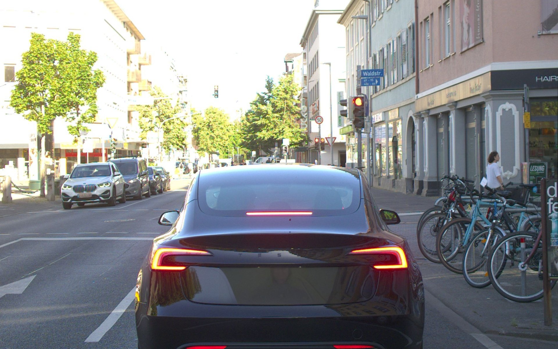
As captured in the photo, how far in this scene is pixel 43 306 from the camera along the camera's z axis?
10.3 metres

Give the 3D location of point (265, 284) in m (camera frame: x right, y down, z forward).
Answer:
(-0.07, 0.65, 5.74)

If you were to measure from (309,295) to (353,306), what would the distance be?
0.94 feet

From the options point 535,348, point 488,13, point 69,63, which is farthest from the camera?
point 69,63

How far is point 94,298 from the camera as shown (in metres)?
10.8

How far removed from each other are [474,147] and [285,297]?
2734 centimetres

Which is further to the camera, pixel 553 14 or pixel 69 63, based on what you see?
pixel 69 63

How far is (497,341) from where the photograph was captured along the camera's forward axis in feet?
27.3

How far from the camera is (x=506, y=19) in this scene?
2715 centimetres

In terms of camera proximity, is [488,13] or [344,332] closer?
[344,332]

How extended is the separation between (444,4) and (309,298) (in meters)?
31.3

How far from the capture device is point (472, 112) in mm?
32257

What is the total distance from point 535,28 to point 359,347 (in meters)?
22.8

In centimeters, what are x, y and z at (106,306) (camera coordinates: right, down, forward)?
(-175, 138, 1023)

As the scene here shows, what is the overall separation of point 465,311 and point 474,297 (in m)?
0.81

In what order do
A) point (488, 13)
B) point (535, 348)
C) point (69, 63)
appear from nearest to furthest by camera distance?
1. point (535, 348)
2. point (488, 13)
3. point (69, 63)

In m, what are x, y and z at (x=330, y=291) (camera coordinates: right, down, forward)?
(0.31, 0.69, 5.74)

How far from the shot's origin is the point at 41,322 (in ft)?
30.3

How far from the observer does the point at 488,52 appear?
2898 centimetres

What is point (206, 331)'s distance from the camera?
19.0 ft

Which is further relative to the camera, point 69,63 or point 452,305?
point 69,63

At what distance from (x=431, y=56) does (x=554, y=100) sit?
40.0 feet

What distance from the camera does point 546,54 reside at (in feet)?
88.1
